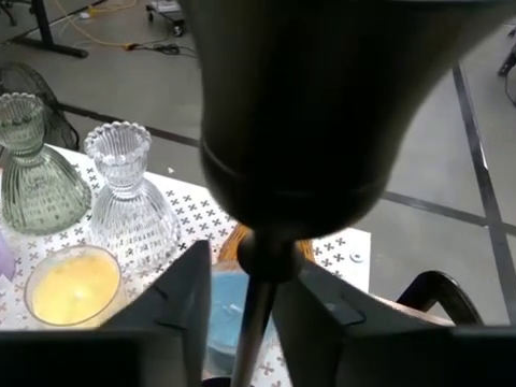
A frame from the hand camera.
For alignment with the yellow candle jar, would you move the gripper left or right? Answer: Left, judging by the image.
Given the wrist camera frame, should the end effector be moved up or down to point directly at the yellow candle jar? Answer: Move down in the image.
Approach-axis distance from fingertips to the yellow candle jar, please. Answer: 6 centimetres along the approach axis.
